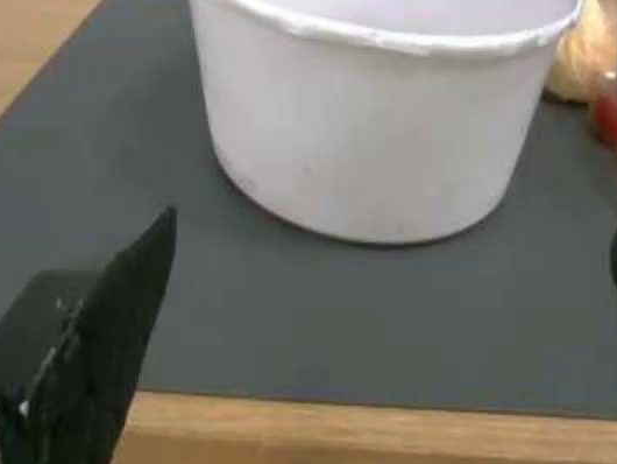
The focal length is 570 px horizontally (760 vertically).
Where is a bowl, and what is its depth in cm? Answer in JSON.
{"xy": [371, 81], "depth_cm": 25.7}
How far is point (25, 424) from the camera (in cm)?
7.6
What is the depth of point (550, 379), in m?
0.256
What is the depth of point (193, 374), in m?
0.237
